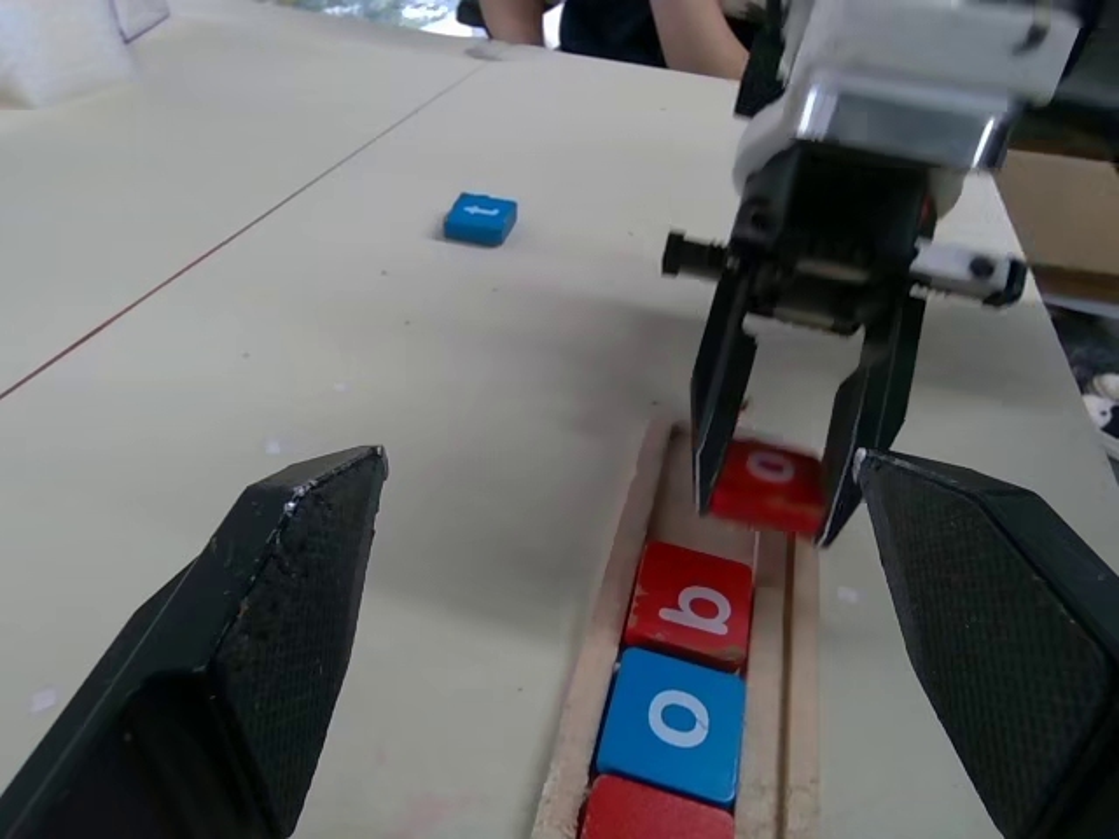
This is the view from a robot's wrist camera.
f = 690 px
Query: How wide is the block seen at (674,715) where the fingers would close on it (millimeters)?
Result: A gripper closing on the block seen at (674,715) needs an opening of about 31 millimeters.
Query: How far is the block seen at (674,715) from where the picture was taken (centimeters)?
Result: Looking through the camera, the block seen at (674,715) is about 16.0 centimeters away.
